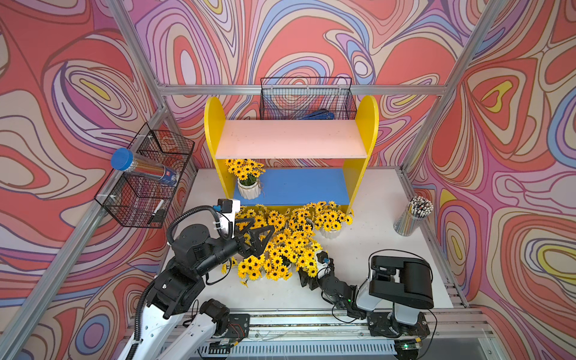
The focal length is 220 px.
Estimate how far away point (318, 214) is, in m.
0.882
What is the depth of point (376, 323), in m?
0.746
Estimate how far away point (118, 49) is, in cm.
72.2
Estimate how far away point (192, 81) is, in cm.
89.3
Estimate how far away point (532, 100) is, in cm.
60.5
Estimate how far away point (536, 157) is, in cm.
59.5
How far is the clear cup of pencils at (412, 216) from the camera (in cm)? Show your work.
Opposite edges: (396, 235), (427, 198)
Physical size ≈ 20.9 cm
Size in pixels = √((427 − 396)² + (235 − 198)²) = 48 px
Distance = focal length × physical size / size in pixels = 220 × 20.9 / 48 = 95.8 cm
